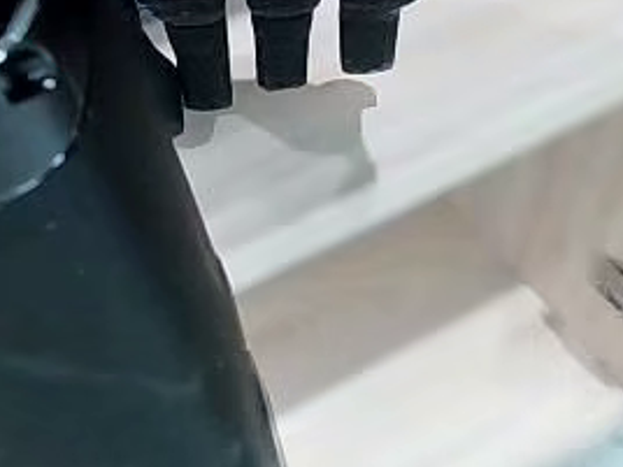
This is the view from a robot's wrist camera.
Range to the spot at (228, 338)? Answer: About 10.6 cm.
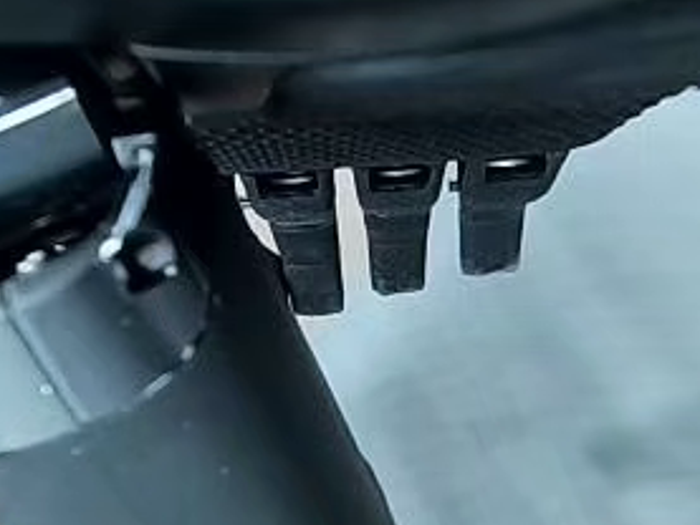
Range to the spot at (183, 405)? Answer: About 7.1 cm.
